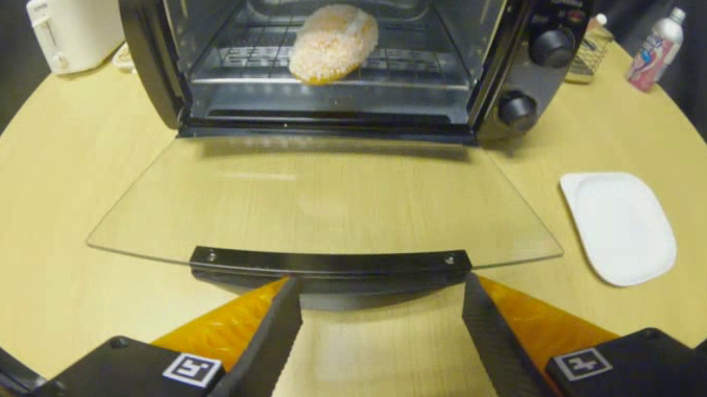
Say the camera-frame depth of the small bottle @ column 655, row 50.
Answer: 12.9 in.
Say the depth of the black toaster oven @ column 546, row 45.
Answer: 7.2 in.
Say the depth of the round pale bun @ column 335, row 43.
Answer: 8.1 in.
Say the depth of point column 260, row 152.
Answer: 11.4 in.
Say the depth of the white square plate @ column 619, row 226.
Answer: 9.9 in.
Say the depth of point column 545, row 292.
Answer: 9.0 in.
